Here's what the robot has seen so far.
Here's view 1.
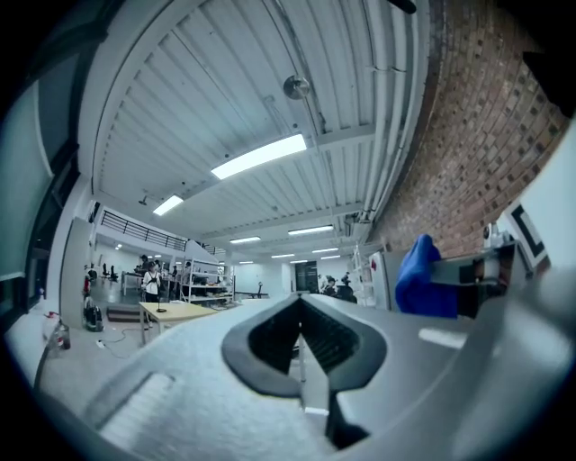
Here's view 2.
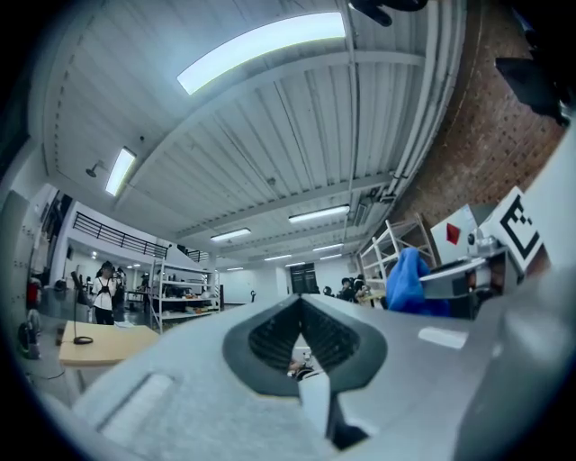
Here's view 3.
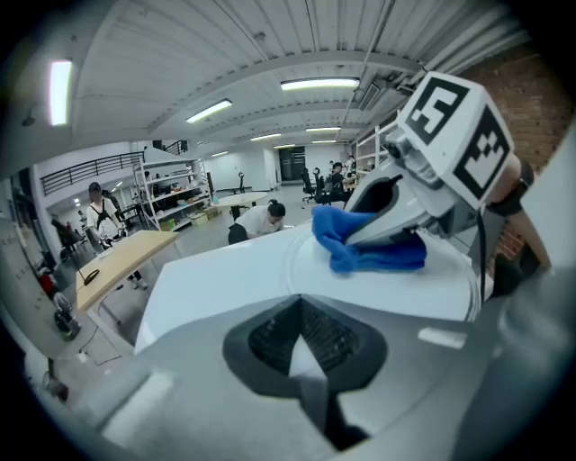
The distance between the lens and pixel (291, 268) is 16 centimetres.
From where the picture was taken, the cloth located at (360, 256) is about 15 centimetres away.
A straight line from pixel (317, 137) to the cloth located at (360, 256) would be 560 centimetres long.
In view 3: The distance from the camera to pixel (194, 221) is 325 centimetres.
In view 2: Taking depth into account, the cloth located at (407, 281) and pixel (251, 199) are 256 centimetres apart.
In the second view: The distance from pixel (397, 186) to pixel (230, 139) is 253 centimetres.
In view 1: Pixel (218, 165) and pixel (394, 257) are 229 centimetres apart.
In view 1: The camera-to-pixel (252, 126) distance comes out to 126 centimetres.
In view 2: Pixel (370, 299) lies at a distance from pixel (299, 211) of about 250 centimetres.
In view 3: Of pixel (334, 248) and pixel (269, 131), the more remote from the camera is pixel (269, 131).
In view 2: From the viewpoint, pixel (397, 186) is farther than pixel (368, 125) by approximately 57 centimetres.
